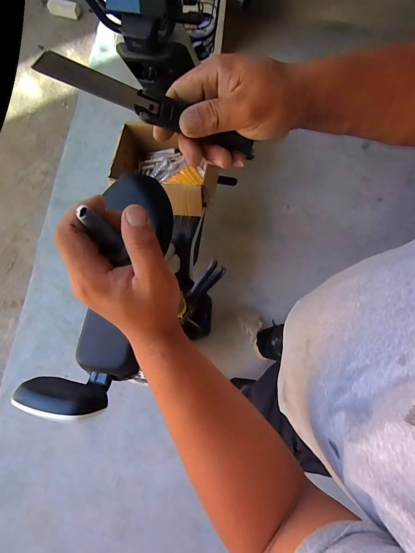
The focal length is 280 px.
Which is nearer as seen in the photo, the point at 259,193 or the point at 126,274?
the point at 126,274

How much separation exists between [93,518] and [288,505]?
1.382 m

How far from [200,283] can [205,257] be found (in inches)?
32.43

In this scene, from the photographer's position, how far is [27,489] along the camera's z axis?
1207 mm

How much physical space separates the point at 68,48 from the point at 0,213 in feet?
3.995

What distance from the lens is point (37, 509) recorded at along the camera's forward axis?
1186mm

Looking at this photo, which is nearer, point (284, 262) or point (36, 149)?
point (284, 262)

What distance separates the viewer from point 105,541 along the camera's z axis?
1194 mm

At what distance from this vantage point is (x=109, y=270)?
0.778ft

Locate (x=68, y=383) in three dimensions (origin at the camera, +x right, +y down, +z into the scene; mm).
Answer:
(-331, 255, 657)

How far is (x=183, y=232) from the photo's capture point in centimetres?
116.4

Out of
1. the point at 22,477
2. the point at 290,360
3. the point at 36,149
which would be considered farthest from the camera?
the point at 36,149

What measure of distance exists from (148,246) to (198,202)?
86.5 cm

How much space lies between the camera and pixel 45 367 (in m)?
1.316

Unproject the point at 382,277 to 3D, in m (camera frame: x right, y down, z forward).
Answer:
(0.205, 0.001, 0.324)

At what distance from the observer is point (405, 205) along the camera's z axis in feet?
5.330

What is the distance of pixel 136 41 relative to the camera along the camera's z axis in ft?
2.566

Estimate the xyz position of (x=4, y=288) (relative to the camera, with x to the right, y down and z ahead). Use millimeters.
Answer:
(-1186, 72, 1620)

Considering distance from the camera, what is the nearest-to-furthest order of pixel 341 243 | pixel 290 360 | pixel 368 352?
pixel 368 352, pixel 290 360, pixel 341 243

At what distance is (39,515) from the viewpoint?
1187 mm

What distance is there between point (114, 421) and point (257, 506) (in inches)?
54.49

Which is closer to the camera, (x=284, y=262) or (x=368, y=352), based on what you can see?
(x=368, y=352)

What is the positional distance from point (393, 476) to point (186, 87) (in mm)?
362
